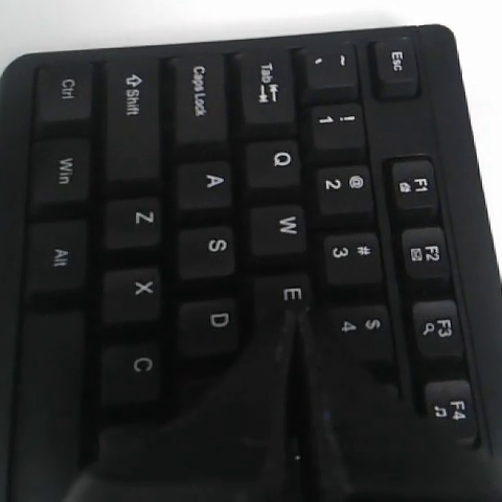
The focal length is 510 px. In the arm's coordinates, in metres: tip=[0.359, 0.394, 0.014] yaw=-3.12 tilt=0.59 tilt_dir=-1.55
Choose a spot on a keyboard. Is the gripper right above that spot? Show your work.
Keyboard: at (143, 158)
Where the gripper would land: (294, 373)
Gap right in the picture ≈ -0.042 m
Gap up in the picture ≈ 0.056 m
Picture right, in the arm's axes = (cos(yaw), sin(yaw)) = (cos(-3.12), sin(-3.12)) = (-1.000, -0.022)
Picture up, in the arm's axes = (-sin(yaw), cos(yaw)) = (0.022, -1.000)
Move = gap right × picture right + gap up × picture up = -0.042 × (-1.000, -0.022) + 0.056 × (0.022, -1.000) = (0.043, -0.055) m
New position = tip + move = (0.359, 0.394) + (0.043, -0.055) = (0.402, 0.339) m
Length of the move = √(0.043² + (-0.055)²) = 0.070 m
Lined up (within 0.02 m)? 0.070 ≥ 0.02, so no
